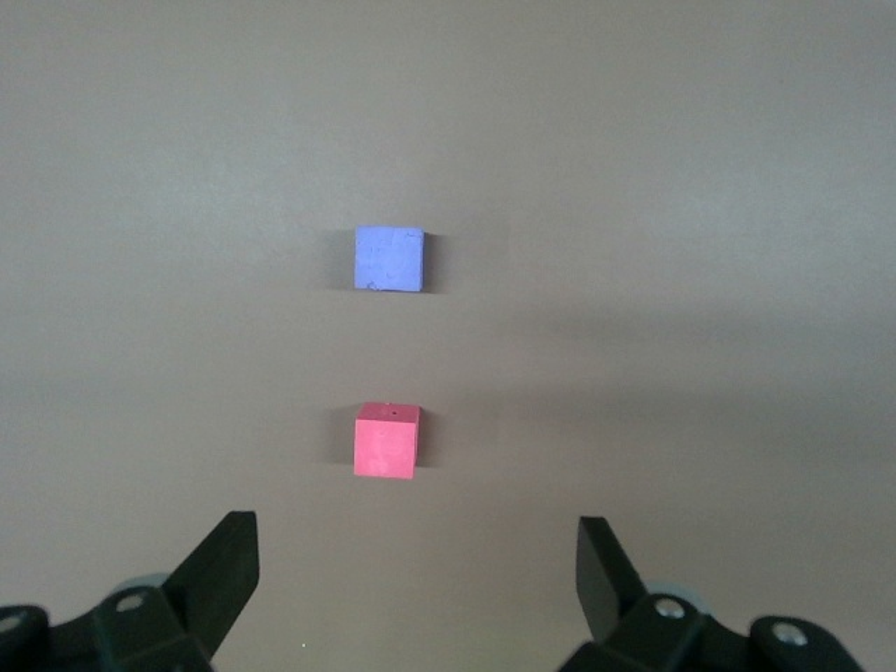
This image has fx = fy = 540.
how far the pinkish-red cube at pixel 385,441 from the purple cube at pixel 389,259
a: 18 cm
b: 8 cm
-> a
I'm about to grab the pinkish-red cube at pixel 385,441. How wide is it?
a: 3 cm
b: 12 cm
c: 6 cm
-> c
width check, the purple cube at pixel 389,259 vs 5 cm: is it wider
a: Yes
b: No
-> a
